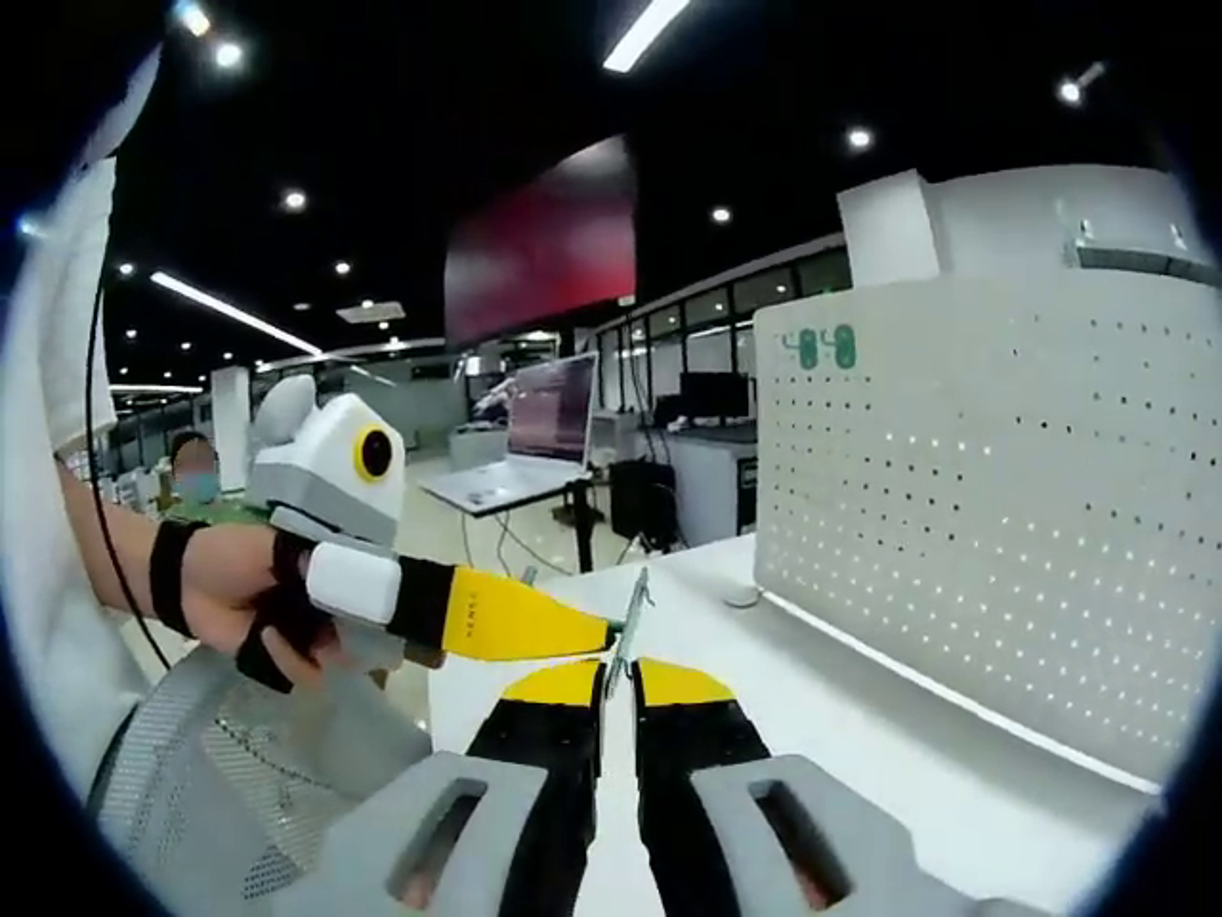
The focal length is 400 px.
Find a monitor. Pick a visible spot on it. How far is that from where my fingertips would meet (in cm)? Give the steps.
Where the fingertips would meet: pixel (651, 636), depth ≈ 12.8 cm
Monitor: pixel (554, 392), depth ≈ 87.5 cm
Ahead = object depth − fingertip depth = 87.5 − 12.8 = 74.7 cm
Right of the fingertips ≈ -15.0 cm
Down from the fingertips ≈ -23.2 cm
Straight-line distance = √(ahead² + right² + down²) = √(74.7² + (-15.0)² + (-23.2)²) = 79.6 cm
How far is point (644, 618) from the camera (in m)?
0.48
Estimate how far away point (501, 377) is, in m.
4.91
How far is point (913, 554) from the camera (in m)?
0.29
